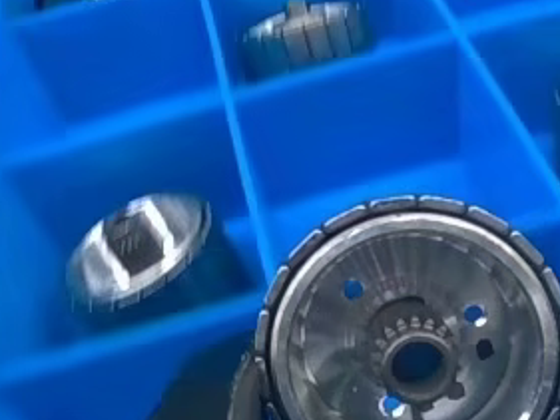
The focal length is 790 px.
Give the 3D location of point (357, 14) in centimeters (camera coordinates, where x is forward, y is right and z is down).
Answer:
(19.6, 2.0, -4.8)

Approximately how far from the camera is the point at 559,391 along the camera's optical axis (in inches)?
3.57

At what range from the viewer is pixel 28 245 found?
0.552ft

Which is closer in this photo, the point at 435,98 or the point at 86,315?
the point at 86,315

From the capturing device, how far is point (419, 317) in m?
0.10

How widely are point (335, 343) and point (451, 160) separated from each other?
0.10 metres

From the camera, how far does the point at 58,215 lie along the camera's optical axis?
0.18m

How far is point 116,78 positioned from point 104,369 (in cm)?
10.8

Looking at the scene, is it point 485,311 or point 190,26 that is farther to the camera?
point 190,26

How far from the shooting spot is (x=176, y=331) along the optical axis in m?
0.13

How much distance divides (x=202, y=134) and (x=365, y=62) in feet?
0.13

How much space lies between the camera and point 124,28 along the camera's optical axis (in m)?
0.21

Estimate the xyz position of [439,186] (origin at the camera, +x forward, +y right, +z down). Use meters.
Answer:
(0.183, 0.038, -0.006)

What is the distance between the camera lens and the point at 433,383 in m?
0.10

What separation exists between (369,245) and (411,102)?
86 millimetres

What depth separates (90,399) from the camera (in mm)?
134

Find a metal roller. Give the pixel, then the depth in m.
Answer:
(411, 349), 0.096 m
